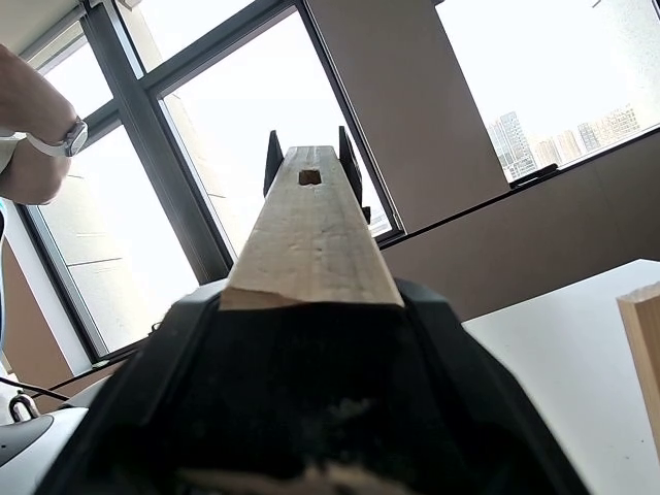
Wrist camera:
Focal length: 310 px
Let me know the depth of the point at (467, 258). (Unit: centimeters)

137.3 centimeters or so.

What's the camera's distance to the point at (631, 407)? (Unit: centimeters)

The camera is 38.6 centimeters from the point at (631, 407).

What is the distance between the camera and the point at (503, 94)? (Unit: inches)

Somewhere near 55.7 inches.

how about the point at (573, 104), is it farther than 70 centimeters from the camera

yes

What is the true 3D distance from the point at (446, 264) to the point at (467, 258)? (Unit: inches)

approx 3.6 inches

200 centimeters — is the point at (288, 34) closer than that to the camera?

yes

